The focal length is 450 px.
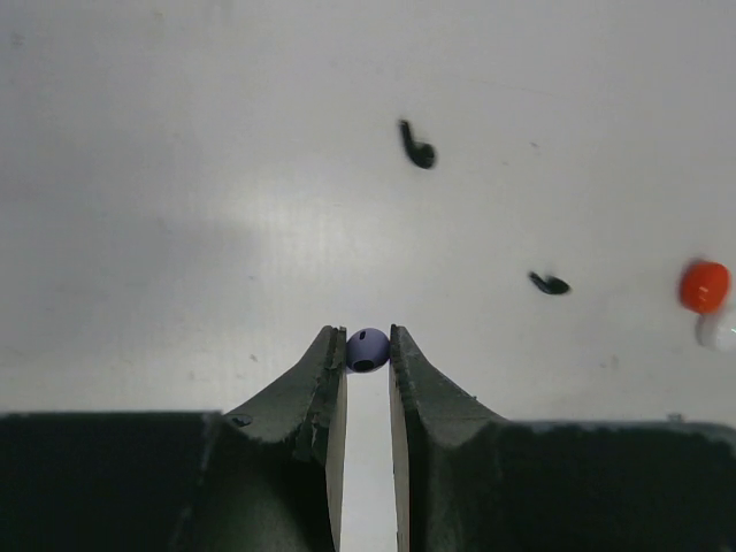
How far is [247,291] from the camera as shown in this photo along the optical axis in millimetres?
255

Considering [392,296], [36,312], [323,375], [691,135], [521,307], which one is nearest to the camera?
[323,375]

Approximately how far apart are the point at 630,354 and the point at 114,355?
412 millimetres

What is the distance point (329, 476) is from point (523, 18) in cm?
31.2

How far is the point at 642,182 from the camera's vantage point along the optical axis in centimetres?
36.5

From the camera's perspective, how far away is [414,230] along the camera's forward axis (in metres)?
0.290

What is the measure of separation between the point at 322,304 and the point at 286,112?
0.111 meters

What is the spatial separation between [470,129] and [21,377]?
0.287 meters

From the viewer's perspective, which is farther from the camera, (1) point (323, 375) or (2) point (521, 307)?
(2) point (521, 307)

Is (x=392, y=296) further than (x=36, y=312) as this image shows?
Yes

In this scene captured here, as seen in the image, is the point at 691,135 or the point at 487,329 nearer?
the point at 487,329

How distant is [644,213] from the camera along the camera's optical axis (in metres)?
0.374

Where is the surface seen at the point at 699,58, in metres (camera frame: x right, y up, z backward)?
(0.269, 0.180, -0.362)

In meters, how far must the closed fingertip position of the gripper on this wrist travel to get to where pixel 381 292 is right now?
0.141

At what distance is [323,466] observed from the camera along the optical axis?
0.073m

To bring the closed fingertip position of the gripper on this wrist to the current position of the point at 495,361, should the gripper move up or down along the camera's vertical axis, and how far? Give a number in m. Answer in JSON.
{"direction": "down", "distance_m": 0.044}

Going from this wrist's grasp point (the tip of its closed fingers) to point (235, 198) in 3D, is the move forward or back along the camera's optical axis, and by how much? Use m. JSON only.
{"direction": "forward", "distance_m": 0.092}

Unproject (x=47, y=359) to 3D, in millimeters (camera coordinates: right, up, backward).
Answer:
(-159, -39, -221)

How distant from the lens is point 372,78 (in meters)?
0.257

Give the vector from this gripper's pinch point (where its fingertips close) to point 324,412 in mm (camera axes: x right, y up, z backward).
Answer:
(-8, -5, 69)

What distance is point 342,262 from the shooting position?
0.274 m

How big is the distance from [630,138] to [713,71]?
106mm

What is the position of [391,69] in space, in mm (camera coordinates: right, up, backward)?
(13, 123, -261)

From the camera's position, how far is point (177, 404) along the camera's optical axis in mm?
252

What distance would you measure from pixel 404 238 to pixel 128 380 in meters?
0.178

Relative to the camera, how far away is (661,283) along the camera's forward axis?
40.4 centimetres

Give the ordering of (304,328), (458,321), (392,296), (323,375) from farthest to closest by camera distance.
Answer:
(458,321), (392,296), (304,328), (323,375)
